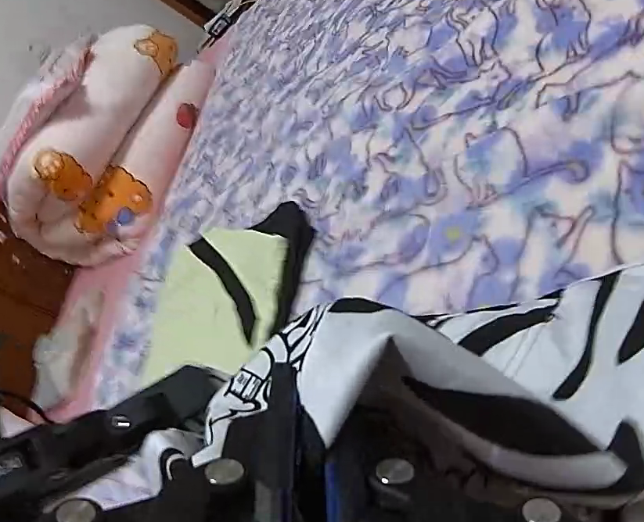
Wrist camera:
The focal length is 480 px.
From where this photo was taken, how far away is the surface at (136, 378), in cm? 70.9
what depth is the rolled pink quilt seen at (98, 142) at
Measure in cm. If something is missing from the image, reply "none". 100.9
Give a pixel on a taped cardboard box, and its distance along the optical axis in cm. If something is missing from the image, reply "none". none
